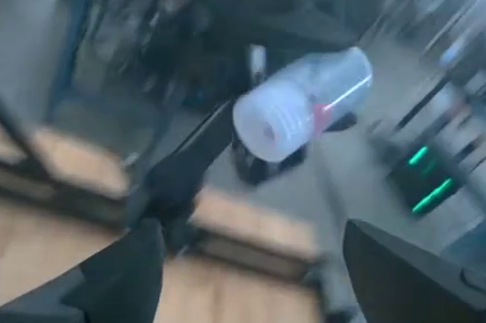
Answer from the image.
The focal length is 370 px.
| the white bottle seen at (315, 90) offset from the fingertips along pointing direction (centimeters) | 9.5 |
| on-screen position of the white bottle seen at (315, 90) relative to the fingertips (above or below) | above |
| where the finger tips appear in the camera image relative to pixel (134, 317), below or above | above |
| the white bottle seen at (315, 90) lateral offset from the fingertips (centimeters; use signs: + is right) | +4.1 |
